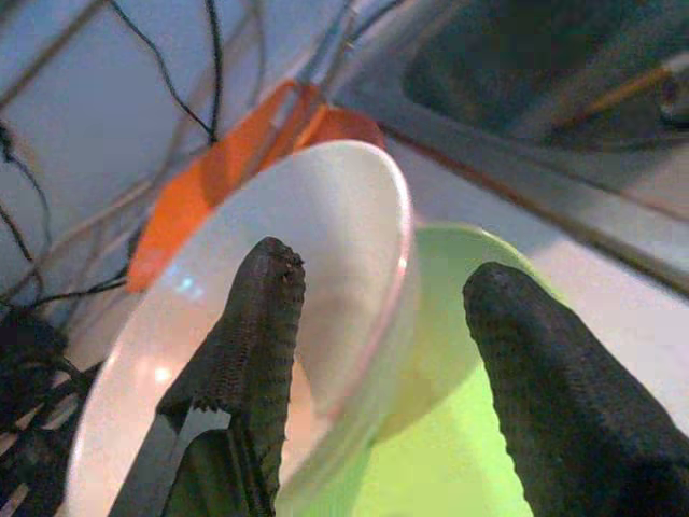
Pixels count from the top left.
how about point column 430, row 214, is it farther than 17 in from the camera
no

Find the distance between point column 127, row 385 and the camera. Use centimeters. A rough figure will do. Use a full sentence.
In camera coordinates, point column 127, row 385 has a depth of 19 cm.

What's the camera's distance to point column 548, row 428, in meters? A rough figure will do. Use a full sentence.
Measured from the camera, point column 548, row 428 is 0.07 m away.

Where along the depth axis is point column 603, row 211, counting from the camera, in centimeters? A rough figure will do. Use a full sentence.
Point column 603, row 211 is at a depth of 18 cm.

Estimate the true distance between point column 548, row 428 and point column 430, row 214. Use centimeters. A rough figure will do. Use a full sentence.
The Euclidean distance from point column 548, row 428 to point column 430, row 214 measures 19 cm.

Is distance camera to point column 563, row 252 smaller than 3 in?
no

